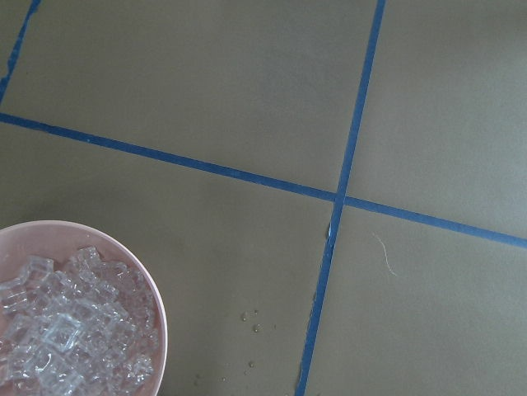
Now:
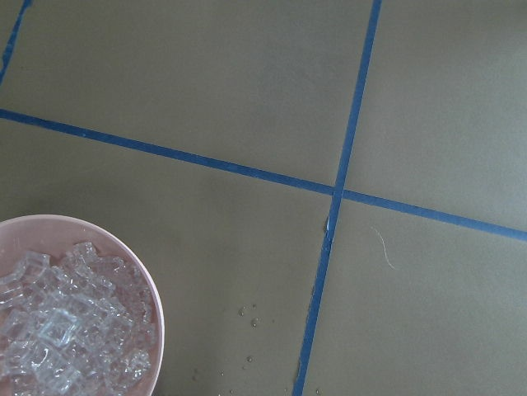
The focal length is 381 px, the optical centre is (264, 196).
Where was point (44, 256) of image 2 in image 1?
[48, 261]
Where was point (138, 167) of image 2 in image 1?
[142, 173]
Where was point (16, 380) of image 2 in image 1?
[19, 384]
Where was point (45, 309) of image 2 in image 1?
[49, 314]
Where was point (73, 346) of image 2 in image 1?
[77, 351]
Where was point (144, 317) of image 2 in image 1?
[147, 322]
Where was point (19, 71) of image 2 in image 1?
[24, 77]
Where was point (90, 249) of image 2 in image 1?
[93, 254]
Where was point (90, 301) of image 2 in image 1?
[94, 306]
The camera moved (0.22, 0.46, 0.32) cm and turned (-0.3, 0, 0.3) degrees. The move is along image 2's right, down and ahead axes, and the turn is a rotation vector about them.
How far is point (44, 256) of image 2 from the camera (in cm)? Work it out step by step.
Match in image 1: (48, 261)
Lens distortion: small
With the camera's turn undone = (48, 261) rotated by (0.3, 0, -0.3) degrees = (49, 260)
Shift in x = 49 − 44 = 5 px, too small to triangulate
Depth by eye ≈ 36.9 cm
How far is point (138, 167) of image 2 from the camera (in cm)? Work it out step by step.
Match in image 1: (142, 173)
Lens distortion: small
With the camera's turn undone = (142, 173) rotated by (0.3, 0, -0.3) degrees = (142, 172)
Shift in y = 172 − 167 = 5 px, too small to triangulate
Depth by eye ≈ 41.9 cm
